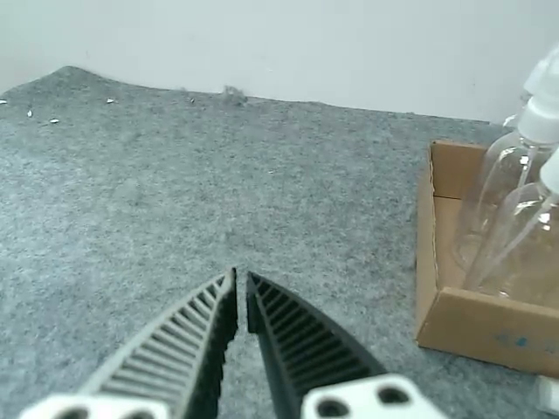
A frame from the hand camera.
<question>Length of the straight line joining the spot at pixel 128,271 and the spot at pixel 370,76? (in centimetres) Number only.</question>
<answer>32.8</answer>
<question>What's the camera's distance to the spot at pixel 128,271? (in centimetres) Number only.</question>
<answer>25.7</answer>
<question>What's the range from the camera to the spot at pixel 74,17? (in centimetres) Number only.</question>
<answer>49.0</answer>
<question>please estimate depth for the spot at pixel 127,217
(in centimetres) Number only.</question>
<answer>28.9</answer>
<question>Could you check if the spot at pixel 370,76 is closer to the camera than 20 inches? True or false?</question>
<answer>true</answer>
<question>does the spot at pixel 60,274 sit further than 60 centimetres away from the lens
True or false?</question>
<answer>false</answer>
